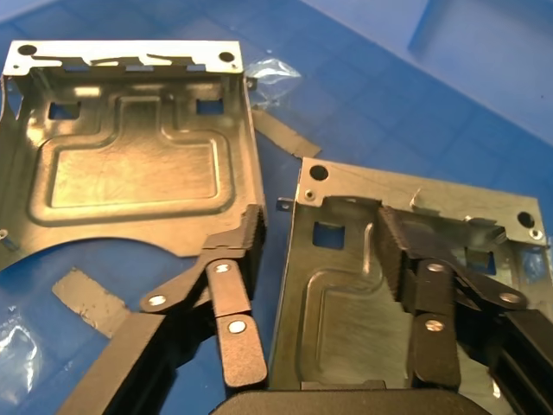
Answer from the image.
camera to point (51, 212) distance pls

~0.188 meters

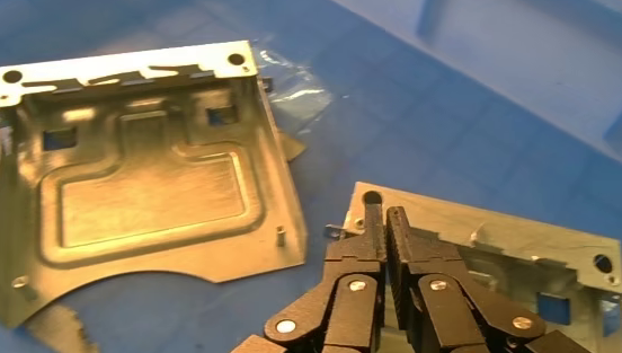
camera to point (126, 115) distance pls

~0.263 meters

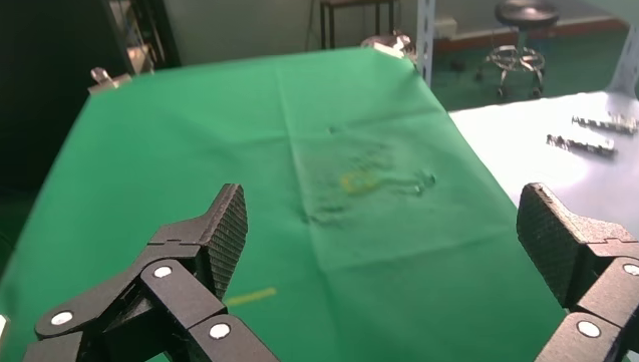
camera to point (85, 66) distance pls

~1.794 meters

